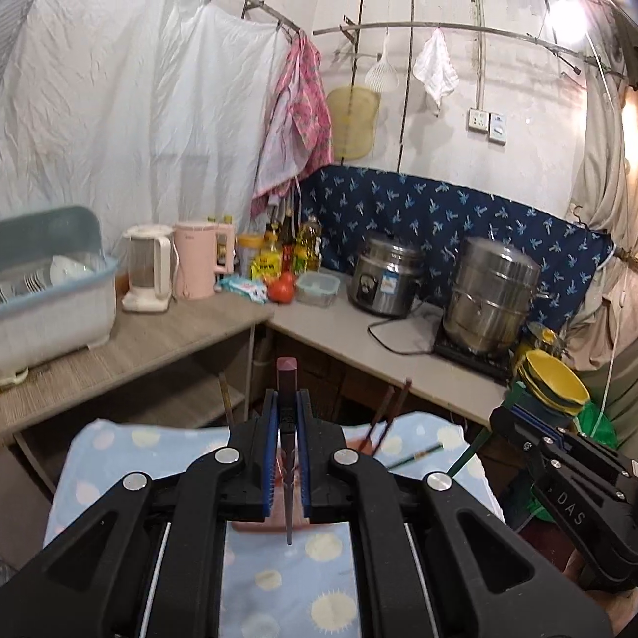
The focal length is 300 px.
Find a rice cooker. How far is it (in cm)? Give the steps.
Location: (385, 280)
Edges: (374, 313), (398, 239)
Size in the image = sqrt((398 - 374)**2 + (313 - 239)**2) = 78 px
Real size ~ 27.0 cm
Depth = focal length * real size / size in the image = 300 * 27.0 / 78 = 103.8 cm
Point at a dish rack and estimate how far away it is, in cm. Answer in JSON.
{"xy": [64, 329], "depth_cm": 50.8}
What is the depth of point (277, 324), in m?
0.909
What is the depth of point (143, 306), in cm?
79.2
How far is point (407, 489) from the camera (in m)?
0.065
